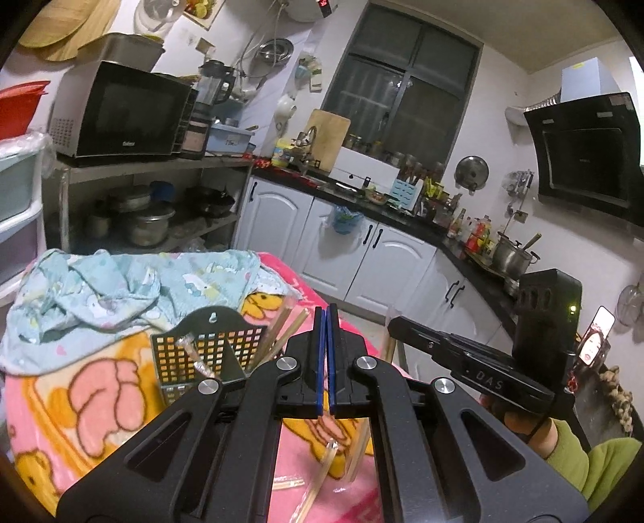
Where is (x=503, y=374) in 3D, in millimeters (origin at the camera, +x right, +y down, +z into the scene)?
(117, 76, 114)

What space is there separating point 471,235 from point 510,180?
654mm

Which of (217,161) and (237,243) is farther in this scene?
(237,243)

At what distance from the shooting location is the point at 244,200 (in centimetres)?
150.2

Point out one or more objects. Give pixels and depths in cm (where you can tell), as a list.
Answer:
- pink blanket (101,402)
- green sleeve (564,451)
- black mesh utensil basket (209,342)
- crumpled light-blue cloth (121,290): 34.9 cm

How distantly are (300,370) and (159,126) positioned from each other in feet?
2.789

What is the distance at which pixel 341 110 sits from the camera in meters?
1.856

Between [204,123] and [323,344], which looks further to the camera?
[204,123]

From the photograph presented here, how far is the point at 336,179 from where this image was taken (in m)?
1.918

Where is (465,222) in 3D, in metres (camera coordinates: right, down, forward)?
(1.159, -0.276, 1.747)

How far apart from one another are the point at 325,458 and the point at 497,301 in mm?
766

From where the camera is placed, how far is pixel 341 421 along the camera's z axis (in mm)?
357

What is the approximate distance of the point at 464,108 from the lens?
1562mm

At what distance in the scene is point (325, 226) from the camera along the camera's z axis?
1489mm

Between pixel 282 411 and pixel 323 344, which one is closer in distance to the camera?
pixel 282 411

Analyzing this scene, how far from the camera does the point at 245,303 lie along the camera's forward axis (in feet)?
1.849

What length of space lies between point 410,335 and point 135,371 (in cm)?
40.0

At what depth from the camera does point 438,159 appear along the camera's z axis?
1794 millimetres
